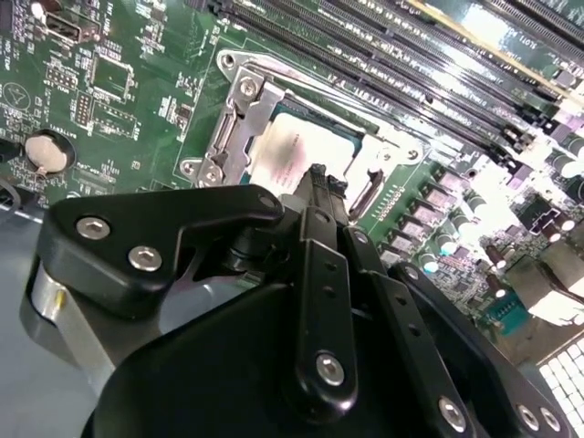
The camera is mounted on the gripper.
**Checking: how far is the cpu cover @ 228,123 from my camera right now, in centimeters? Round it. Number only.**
16

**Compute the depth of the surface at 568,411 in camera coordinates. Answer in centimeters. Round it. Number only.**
17

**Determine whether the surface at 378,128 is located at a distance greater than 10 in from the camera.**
No.

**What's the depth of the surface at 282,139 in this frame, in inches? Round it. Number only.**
6

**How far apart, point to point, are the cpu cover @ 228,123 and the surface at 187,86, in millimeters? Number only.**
25

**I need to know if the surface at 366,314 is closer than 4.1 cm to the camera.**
No.

